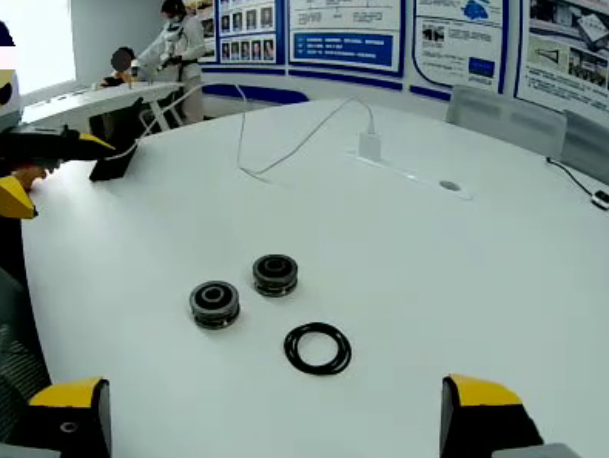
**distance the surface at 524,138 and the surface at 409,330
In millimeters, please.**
926 millimetres

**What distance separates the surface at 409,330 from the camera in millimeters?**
256 millimetres

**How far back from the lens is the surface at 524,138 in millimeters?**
838 millimetres

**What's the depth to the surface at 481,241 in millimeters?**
380 millimetres

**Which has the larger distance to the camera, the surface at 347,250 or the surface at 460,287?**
the surface at 347,250

